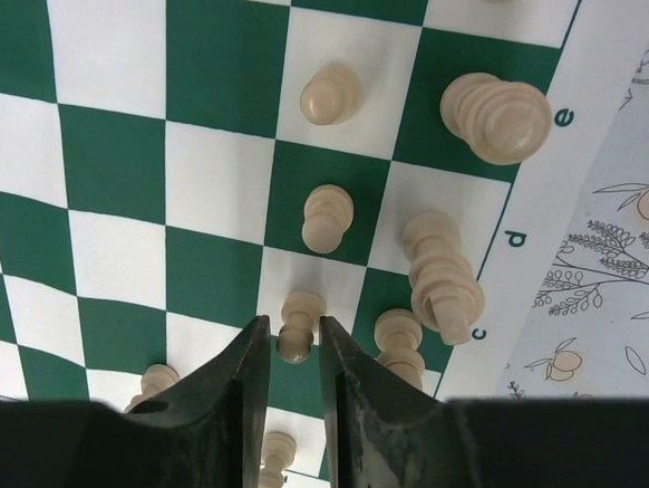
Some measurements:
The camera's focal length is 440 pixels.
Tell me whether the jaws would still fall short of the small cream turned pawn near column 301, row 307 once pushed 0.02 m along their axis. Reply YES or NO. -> NO
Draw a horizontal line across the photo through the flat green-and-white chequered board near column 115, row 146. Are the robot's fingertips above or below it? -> below
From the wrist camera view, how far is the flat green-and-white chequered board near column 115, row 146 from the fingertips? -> 0.087 m
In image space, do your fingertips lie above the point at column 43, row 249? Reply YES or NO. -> NO
